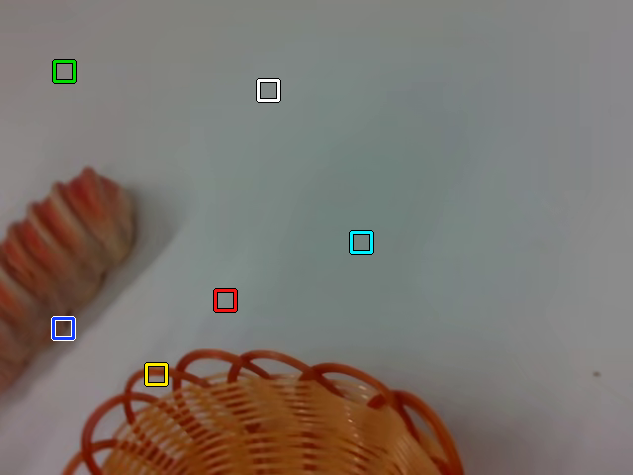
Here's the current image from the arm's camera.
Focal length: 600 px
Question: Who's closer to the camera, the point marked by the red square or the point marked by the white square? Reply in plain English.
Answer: Should be the point marked by the red square.

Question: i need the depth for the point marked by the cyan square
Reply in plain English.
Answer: It's 292mm away.

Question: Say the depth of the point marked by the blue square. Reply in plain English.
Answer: Somewhere near 334mm.

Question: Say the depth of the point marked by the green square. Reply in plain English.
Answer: 447mm from the camera.

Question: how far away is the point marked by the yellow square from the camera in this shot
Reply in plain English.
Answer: Its depth is about 301mm.

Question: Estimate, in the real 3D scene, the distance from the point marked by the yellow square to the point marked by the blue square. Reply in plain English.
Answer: Estimated: 71mm.

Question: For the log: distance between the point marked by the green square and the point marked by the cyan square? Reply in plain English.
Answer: Looks like 289mm.

